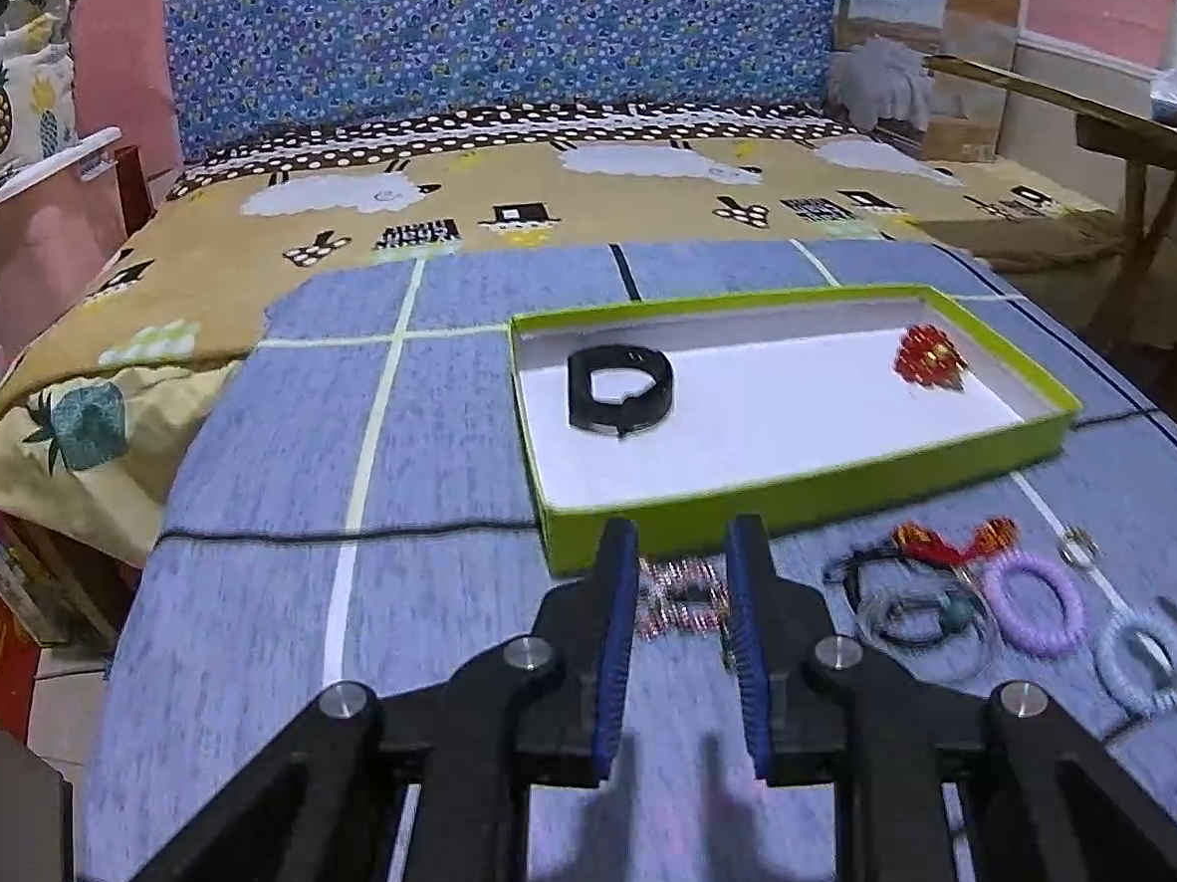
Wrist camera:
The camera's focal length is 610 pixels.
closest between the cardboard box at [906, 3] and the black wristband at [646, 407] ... The black wristband.
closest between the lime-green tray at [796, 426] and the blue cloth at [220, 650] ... The blue cloth.
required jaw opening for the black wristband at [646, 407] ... 5 cm.
